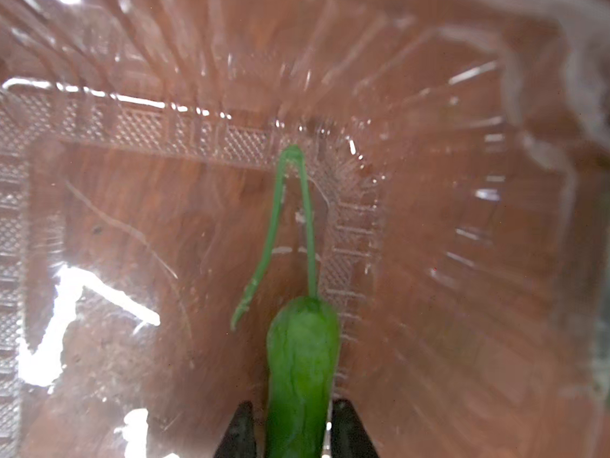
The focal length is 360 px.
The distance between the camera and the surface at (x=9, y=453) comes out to 9.6 cm.
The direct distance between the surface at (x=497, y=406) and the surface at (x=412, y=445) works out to 3.0 cm.
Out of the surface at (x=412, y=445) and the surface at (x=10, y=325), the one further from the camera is the surface at (x=412, y=445).
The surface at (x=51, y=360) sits 9.4 cm from the camera.
